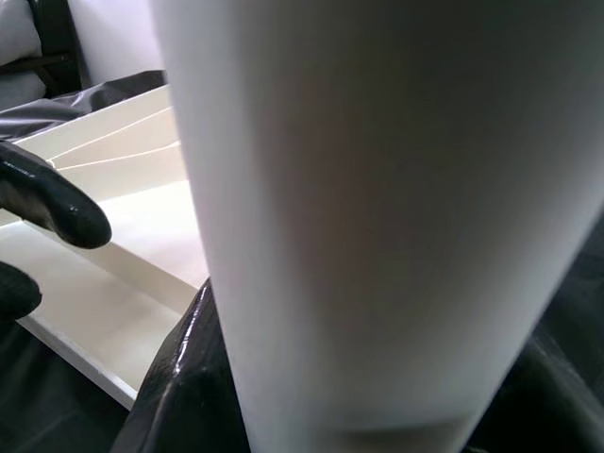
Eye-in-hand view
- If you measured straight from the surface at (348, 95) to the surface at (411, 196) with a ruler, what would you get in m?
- 0.014 m
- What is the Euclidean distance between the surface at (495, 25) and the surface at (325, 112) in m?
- 0.019 m
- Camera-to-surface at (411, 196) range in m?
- 0.044 m
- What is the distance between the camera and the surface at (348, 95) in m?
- 0.041 m
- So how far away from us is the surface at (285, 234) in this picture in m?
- 0.050 m
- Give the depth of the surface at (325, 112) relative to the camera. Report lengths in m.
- 0.042 m
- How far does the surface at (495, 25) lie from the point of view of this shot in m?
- 0.037 m
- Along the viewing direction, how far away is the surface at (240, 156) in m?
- 0.049 m
